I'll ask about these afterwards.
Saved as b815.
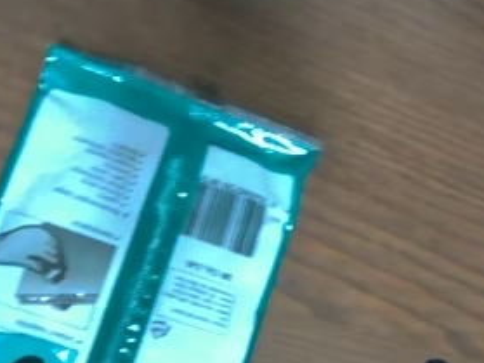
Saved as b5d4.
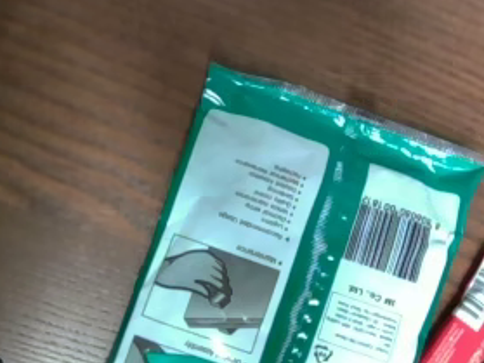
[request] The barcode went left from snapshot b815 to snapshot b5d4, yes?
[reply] no
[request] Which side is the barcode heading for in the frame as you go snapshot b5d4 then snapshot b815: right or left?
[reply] left
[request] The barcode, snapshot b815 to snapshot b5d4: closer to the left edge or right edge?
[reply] right edge
